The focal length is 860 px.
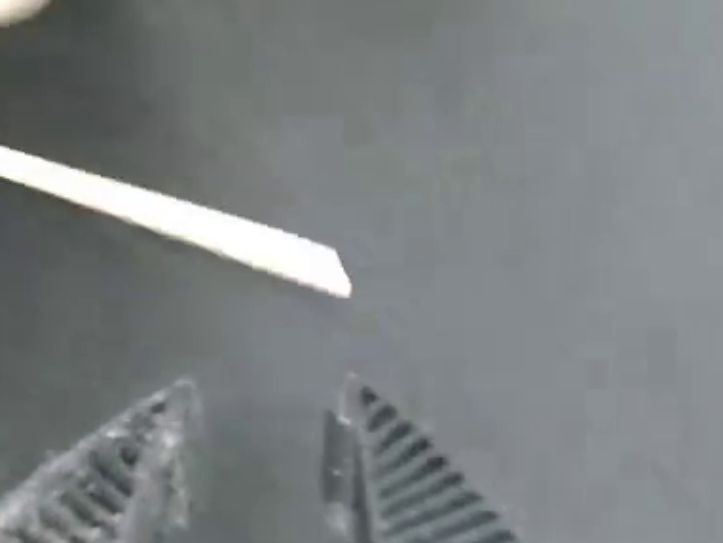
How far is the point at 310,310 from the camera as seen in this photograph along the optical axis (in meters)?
0.203

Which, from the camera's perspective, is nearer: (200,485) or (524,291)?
(200,485)

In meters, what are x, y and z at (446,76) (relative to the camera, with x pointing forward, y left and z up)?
(0.242, -0.023, 0.053)

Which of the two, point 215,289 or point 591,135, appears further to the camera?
point 591,135

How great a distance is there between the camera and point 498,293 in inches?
9.18

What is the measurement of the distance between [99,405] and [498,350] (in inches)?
4.16

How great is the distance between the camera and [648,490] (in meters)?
0.246

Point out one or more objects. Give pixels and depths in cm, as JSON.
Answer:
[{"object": "loose chopstick", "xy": [55, 181], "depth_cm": 17.7}]

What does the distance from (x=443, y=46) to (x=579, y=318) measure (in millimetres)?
84

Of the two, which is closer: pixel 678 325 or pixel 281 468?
pixel 281 468

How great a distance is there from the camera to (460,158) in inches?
9.35

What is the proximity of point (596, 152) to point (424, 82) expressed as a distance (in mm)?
62

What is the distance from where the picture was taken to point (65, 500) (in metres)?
0.100

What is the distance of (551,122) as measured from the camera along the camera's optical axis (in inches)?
10.19

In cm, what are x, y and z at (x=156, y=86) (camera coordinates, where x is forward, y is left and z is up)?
(19.6, 4.7, 4.3)

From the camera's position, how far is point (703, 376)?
267 mm

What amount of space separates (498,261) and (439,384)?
0.131 ft

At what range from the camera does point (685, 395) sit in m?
0.262
